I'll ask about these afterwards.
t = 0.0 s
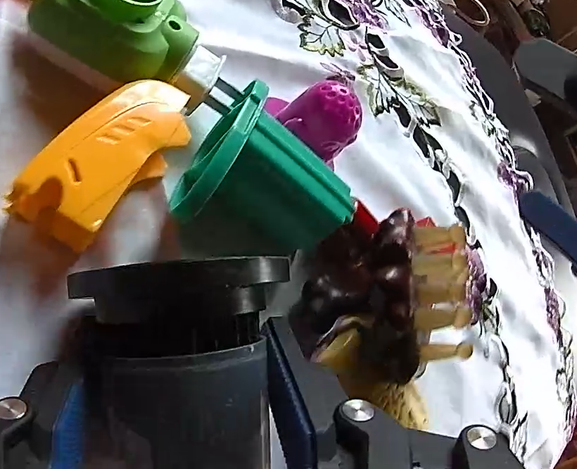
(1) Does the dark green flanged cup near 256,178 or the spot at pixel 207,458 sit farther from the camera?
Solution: dark green flanged cup near 256,178
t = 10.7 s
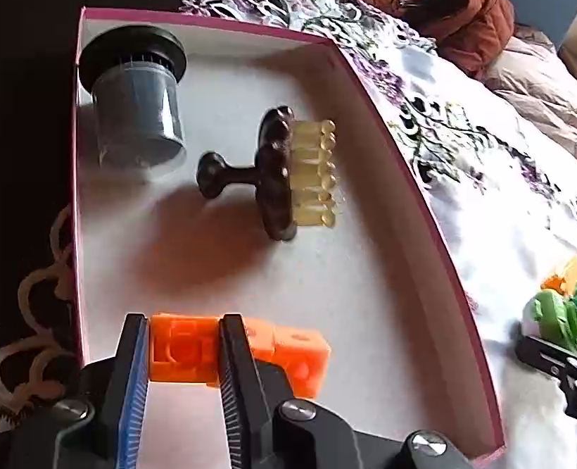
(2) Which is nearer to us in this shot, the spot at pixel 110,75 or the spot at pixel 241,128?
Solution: spot at pixel 110,75
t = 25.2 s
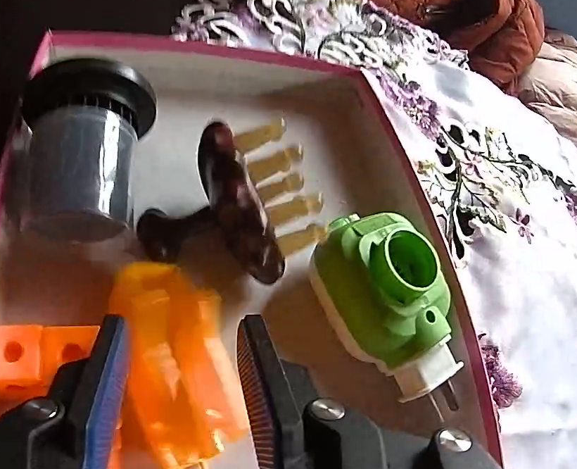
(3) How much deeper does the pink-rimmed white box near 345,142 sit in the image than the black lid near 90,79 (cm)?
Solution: 10.9
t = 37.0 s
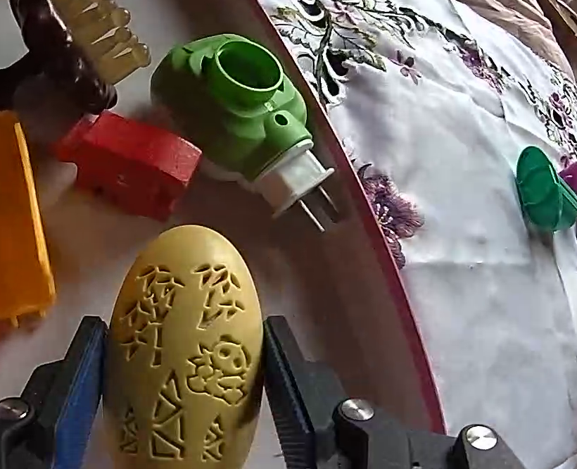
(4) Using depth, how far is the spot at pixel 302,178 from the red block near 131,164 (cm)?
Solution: 6.2
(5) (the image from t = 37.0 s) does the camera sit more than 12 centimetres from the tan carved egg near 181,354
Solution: No
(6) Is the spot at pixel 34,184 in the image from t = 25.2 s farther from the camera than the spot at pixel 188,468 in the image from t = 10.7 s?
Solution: No
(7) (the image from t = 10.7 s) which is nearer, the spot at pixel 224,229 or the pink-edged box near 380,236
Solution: spot at pixel 224,229
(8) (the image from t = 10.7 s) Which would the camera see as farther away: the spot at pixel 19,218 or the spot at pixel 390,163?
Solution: spot at pixel 390,163
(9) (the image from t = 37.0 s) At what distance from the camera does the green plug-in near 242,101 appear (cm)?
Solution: 14.6
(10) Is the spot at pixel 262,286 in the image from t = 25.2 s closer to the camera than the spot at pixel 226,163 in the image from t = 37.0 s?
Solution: No
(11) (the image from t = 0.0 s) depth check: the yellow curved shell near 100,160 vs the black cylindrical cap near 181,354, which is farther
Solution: yellow curved shell
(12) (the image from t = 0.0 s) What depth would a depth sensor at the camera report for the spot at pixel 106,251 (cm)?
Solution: 13.1
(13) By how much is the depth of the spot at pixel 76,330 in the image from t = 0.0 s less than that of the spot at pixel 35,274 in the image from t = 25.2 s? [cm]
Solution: 2.6
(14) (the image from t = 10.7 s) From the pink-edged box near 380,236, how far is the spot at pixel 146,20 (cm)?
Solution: 20.1
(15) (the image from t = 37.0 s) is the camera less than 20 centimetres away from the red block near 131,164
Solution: Yes
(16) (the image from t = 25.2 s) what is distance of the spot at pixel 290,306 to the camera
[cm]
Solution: 18.1
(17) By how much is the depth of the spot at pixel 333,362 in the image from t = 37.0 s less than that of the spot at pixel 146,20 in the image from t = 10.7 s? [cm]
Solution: 7.9
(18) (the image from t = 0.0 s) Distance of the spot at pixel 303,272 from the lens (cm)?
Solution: 18.4
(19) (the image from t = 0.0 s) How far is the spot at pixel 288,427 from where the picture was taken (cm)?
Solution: 9.0
